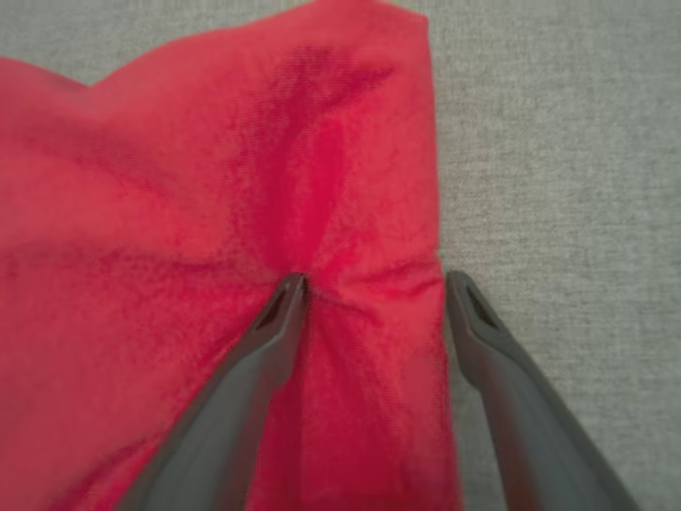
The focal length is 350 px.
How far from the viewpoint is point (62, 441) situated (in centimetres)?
10.2

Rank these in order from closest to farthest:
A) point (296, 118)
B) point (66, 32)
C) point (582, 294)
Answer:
point (582, 294), point (296, 118), point (66, 32)

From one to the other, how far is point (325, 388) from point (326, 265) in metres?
0.03

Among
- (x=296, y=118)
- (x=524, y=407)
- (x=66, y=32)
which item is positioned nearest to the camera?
(x=524, y=407)

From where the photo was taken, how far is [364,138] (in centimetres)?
10.2

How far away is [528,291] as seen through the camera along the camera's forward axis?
0.09m

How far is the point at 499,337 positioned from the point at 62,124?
147 mm

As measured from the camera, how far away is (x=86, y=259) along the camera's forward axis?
110 mm

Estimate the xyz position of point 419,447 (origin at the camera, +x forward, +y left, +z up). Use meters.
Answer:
(0.084, -0.019, -0.047)

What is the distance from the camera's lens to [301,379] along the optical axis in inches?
3.70

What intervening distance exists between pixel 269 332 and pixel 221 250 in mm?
33

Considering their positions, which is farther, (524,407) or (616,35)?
(616,35)

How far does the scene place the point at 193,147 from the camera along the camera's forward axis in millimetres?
106

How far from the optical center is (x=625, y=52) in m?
0.10

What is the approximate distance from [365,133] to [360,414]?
0.255 ft

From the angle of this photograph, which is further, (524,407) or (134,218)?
(134,218)

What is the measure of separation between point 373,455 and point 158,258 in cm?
8.1

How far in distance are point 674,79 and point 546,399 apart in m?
0.11

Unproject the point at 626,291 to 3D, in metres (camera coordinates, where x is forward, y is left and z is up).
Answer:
(0.085, -0.074, -0.009)

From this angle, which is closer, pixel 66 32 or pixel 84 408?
pixel 84 408

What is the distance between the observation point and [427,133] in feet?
0.33

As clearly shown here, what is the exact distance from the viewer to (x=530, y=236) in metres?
0.09

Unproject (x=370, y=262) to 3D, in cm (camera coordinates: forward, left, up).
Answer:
(9.4, -0.8, -0.2)
